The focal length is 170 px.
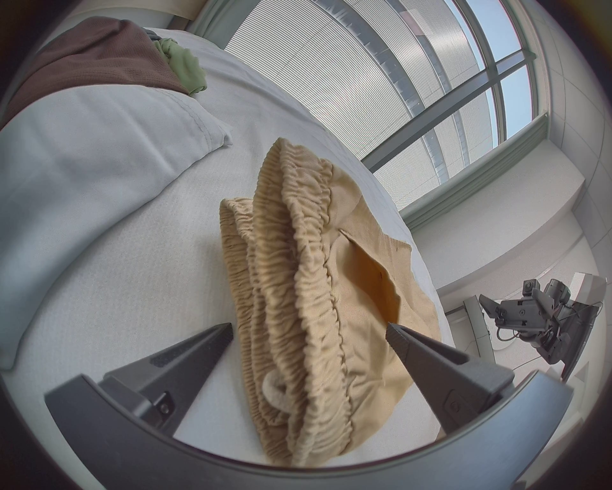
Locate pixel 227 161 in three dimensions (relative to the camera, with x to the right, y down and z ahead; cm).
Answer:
(-7.4, -7.9, 13.7)

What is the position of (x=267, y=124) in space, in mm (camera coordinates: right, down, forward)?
(-66, -208, 243)

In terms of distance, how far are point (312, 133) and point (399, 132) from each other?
46.39 inches

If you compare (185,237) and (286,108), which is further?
(286,108)

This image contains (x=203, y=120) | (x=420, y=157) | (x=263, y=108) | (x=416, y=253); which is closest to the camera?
(x=203, y=120)

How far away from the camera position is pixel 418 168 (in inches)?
50.97

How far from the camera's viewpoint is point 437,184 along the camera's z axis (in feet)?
4.67

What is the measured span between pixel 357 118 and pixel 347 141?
0.20 m

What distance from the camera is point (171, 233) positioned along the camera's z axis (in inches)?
3.12

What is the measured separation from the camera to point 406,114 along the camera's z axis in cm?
97.3

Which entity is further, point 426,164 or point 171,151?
point 426,164

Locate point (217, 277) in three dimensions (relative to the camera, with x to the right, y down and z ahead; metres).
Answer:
(-0.051, 0.019, 0.088)

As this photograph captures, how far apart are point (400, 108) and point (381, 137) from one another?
285mm

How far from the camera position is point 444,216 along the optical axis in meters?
1.60

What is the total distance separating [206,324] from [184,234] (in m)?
0.05

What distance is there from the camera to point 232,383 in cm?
6.4

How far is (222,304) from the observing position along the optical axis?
0.271 ft

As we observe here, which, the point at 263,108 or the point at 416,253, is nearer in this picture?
the point at 263,108

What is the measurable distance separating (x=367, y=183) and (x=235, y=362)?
737mm

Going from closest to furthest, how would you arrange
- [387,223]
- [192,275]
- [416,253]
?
[192,275] → [387,223] → [416,253]

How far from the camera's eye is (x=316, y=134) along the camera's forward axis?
1.502 feet

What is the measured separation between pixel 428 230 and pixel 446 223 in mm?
236

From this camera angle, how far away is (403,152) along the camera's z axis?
3.827ft
